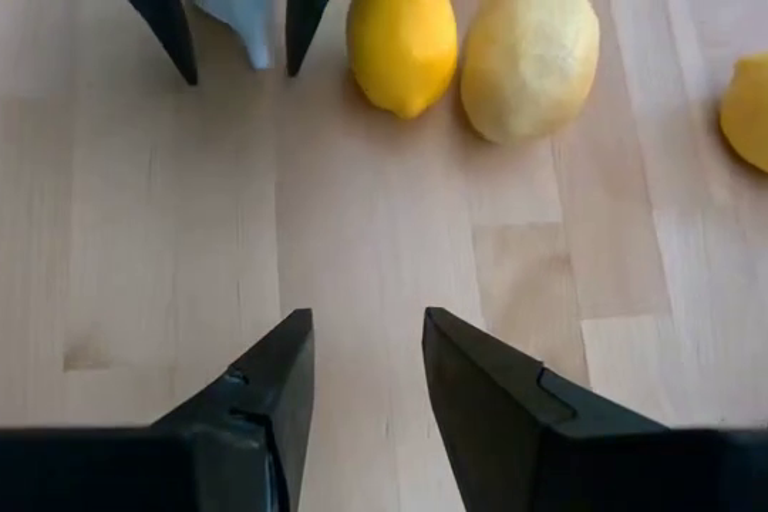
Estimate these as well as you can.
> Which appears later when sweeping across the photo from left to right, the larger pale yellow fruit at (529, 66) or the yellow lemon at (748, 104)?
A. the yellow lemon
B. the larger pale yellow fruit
A. the yellow lemon
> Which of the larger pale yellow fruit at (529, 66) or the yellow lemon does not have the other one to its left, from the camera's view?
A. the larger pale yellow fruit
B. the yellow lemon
A. the larger pale yellow fruit
